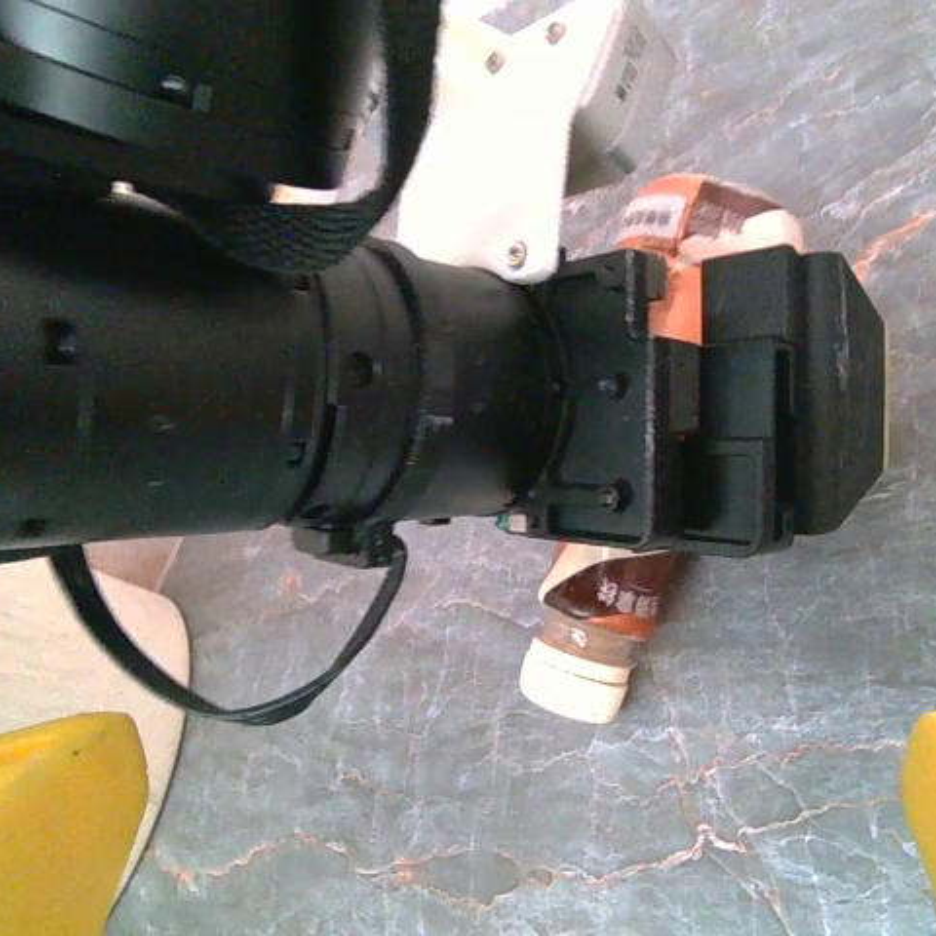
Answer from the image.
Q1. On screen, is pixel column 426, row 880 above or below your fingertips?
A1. Below.

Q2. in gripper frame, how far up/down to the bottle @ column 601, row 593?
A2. 0.059 metres down.

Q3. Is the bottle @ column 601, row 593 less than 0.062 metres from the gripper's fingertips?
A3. No.

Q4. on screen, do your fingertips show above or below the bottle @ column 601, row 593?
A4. Below.

